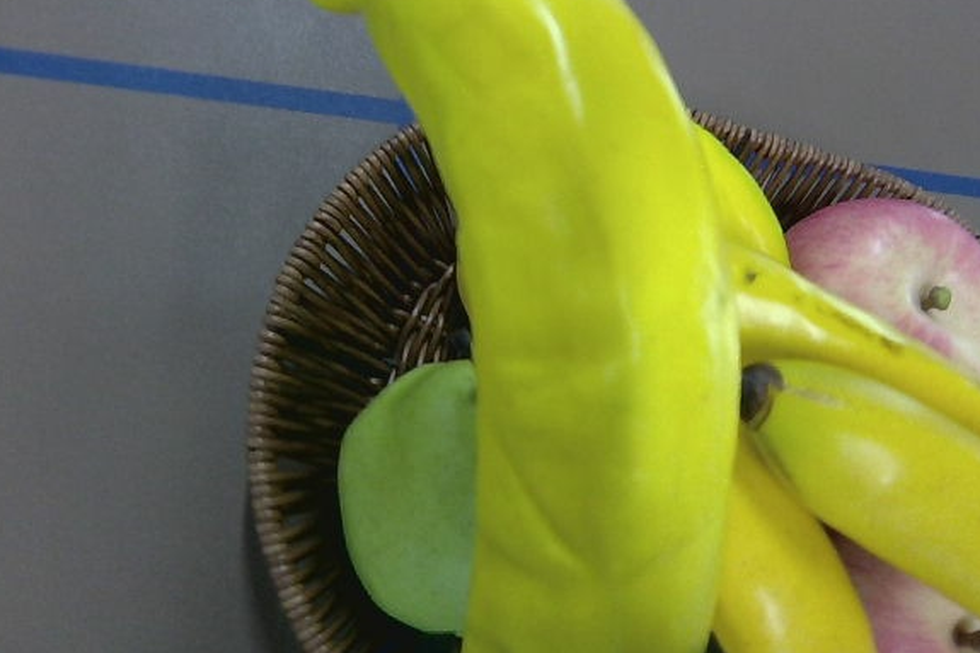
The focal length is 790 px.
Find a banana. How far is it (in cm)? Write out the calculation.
Location: (929, 495)
Edge pixels: (868, 549), (946, 418)
Size in pixels = √((946 - 868)² + (549 - 418)²) = 152 px
True size ≈ 3.7 cm
Depth = focal length × true size / size in pixels = 790 × 3.7 / 152 = 19.2 cm
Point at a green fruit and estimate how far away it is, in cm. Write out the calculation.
Location: (406, 464)
Edge pixels: (406, 374), (406, 623)
Size in pixels = 623 - 374 = 249 px
True size ≈ 6.9 cm
Depth = focal length × true size / size in pixels = 790 × 6.9 / 249 = 21.9 cm
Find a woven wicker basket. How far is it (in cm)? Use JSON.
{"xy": [365, 307], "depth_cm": 27.1}
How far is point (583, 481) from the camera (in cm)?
11.4
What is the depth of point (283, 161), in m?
0.297
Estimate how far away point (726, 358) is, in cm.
11.7
